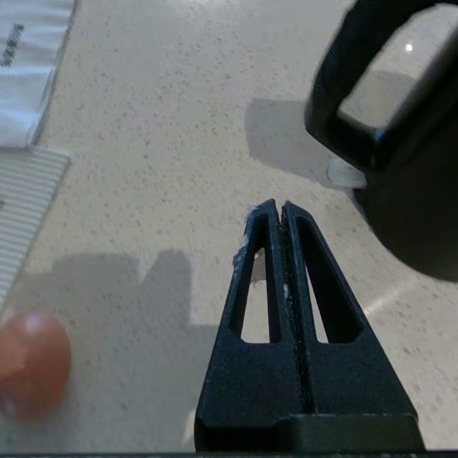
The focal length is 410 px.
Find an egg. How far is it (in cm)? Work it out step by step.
Position in the image: (27, 371)
Edges: (24, 420), (30, 311)
Apparent size = √((30 − 24)² + (420 − 311)²) = 109 px
Real size ≈ 5.9 cm
Depth = focal length × real size / apparent size = 410 × 5.9 / 109 = 22.2 cm
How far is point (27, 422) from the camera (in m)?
0.24
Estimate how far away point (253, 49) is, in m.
0.35
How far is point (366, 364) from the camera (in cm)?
7.9
